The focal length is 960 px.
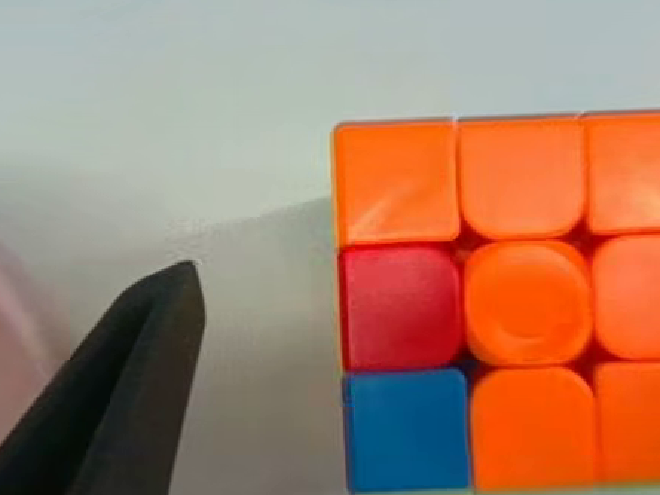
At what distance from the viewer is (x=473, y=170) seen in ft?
0.471

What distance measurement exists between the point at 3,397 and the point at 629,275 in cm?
13.0

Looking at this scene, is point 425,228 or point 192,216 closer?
point 425,228

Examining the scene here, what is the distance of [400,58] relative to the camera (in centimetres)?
21.0

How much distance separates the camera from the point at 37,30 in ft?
0.729

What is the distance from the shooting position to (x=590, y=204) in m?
0.141

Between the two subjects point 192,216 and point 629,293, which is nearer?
point 629,293

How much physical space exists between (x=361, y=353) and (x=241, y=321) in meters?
0.070

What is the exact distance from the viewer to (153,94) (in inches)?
8.54

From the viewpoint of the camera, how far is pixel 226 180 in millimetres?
212

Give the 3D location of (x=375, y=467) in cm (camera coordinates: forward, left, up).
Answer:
(14.0, -0.7, -3.3)

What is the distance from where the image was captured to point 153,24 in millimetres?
219

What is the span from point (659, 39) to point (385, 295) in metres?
0.100

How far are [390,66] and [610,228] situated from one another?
0.084m

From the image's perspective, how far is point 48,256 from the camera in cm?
21.6

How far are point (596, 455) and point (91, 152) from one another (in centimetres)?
13.1

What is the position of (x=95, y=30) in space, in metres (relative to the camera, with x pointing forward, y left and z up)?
(0.220, 0.049, 0.046)

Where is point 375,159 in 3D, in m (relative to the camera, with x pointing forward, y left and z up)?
(0.146, -0.007, 0.013)

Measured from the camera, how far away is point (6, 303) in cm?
14.4

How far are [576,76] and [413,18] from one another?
37 millimetres
